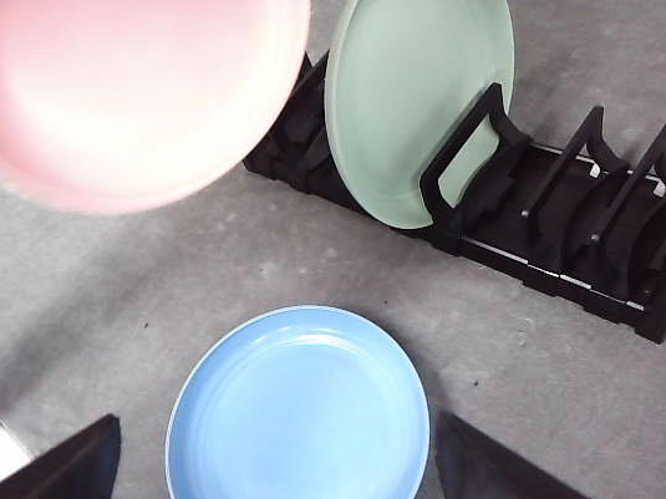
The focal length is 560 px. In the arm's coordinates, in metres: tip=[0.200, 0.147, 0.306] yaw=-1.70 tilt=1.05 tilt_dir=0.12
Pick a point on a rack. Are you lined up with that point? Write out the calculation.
Rack: pixel (568, 237)
Where the gripper would land if lowered vertically: below the image
Offset right in the image: about 0.122 m
Offset up in the image: about 0.226 m
Image right, in the arm's axes = (cos(yaw), sin(yaw)) = (cos(-1.70), sin(-1.70)) = (-0.129, -0.992)
Image up, in the arm's axes = (-sin(yaw), cos(yaw)) = (0.992, -0.129)
Move = offset right * image right + offset up * image up = 0.122 * (-0.129, -0.992) + 0.226 * (0.992, -0.129) = (0.208, -0.150) m
Target = tip + move = (0.200, 0.147) + (0.208, -0.150) = (0.408, -0.003) m
Distance to move = sqrt(0.208^2 + (-0.150)^2) = 0.256 m
Lined up (within 0.02 m)? 0.256 >= 0.02, so no
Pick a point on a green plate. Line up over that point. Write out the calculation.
Green plate: pixel (418, 101)
Where the gripper would land if lowered vertically: below the image
Offset right in the image: about 0.043 m
Offset up in the image: about 0.330 m
Image right, in the arm's axes = (cos(yaw), sin(yaw)) = (cos(-1.70), sin(-1.70)) = (-0.129, -0.992)
Image up, in the arm's axes = (-sin(yaw), cos(yaw)) = (0.992, -0.129)
Move = offset right * image right + offset up * image up = 0.043 * (-0.129, -0.992) + 0.330 * (0.992, -0.129) = (0.322, -0.085) m
Target = tip + move = (0.200, 0.147) + (0.322, -0.085) = (0.522, 0.062) m
Distance to move = sqrt(0.322^2 + (-0.085)^2) = 0.333 m
Already lined up (within 0.02 m)? 0.333 >= 0.02, so no
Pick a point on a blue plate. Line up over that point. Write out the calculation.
Blue plate: pixel (300, 441)
Where the gripper would land if lowered vertically: below the image
Offset right in the image: about -0.090 m
Offset up in the image: about 0.107 m
Image right, in the arm's axes = (cos(yaw), sin(yaw)) = (cos(-1.70), sin(-1.70)) = (-0.129, -0.992)
Image up, in the arm's axes = (-sin(yaw), cos(yaw)) = (0.992, -0.129)
Move = offset right * image right + offset up * image up = -0.090 * (-0.129, -0.992) + 0.107 * (0.992, -0.129) = (0.118, 0.075) m
Target = tip + move = (0.200, 0.147) + (0.118, 0.075) = (0.318, 0.222) m
Distance to move = sqrt(0.118^2 + 0.075^2) = 0.140 m
Already lined up (within 0.02 m)? 0.140 >= 0.02, so no
